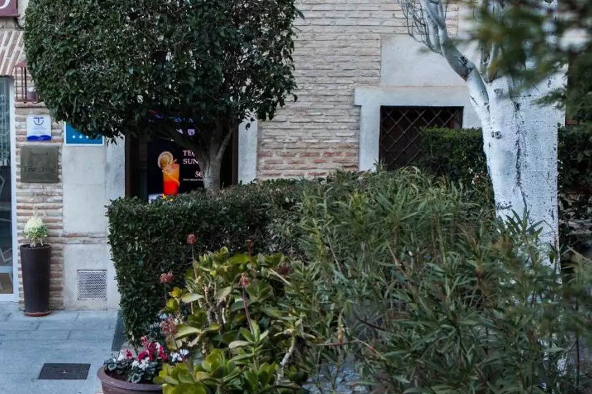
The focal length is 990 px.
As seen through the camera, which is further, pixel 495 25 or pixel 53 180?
pixel 53 180

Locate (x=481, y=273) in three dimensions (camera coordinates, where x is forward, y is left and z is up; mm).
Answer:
(3629, -655, -275)

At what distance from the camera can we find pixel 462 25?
9.68 meters

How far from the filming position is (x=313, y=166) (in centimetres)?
1013

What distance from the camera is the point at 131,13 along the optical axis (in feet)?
24.8

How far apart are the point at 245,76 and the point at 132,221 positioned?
1471mm

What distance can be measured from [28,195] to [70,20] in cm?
273

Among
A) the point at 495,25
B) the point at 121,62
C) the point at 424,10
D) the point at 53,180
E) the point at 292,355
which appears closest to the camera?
the point at 495,25

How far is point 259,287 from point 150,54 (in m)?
2.68

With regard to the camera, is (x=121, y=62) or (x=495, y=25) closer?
(x=495, y=25)

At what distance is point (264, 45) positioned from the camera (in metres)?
7.87

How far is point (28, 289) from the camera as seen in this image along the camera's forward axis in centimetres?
969

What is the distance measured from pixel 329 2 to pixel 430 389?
6983 millimetres

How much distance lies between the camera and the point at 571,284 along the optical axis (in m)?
3.30

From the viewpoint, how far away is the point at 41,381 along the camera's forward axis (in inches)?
297

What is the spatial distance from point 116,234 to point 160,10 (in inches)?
68.8

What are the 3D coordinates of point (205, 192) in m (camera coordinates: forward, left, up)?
(7.92, 0.73, 0.03)

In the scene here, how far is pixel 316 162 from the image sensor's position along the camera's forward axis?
10.1 metres

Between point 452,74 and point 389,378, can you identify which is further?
point 452,74

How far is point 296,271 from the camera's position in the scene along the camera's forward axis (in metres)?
5.28

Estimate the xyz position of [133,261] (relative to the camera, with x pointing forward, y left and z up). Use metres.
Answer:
(7.52, 1.25, -0.50)

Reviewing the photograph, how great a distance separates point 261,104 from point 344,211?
2824 mm

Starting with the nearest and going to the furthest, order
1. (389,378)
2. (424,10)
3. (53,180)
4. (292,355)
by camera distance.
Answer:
(389,378) → (292,355) → (424,10) → (53,180)
